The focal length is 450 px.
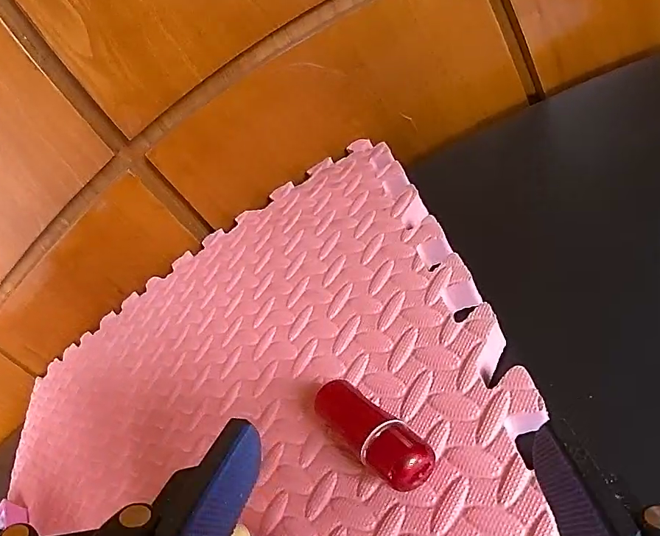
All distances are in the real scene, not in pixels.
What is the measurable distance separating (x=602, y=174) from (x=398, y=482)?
0.248 metres

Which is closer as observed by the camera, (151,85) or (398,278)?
(398,278)

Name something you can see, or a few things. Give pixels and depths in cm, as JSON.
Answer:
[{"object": "red cylinder", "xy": [373, 434], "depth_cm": 18.8}]

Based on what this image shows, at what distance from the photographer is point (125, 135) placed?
1.330ft

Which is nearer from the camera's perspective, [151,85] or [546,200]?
[546,200]

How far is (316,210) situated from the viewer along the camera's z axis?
39.2 centimetres

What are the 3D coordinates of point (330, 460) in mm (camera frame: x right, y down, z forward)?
(-2, 99, 221)

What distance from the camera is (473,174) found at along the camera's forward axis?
1.116 feet

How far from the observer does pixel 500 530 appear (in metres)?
0.151

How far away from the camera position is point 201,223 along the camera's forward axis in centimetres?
47.9

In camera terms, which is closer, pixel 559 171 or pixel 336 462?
pixel 336 462

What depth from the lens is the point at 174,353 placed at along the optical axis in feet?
1.224

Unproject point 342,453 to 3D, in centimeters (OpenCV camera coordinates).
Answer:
(0.5, 9.5, 22.0)

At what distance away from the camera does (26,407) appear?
0.607 meters

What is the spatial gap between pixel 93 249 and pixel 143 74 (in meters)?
0.207

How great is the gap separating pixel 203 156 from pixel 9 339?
1.323ft

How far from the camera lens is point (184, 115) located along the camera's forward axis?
1.327 ft

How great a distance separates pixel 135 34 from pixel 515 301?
384mm
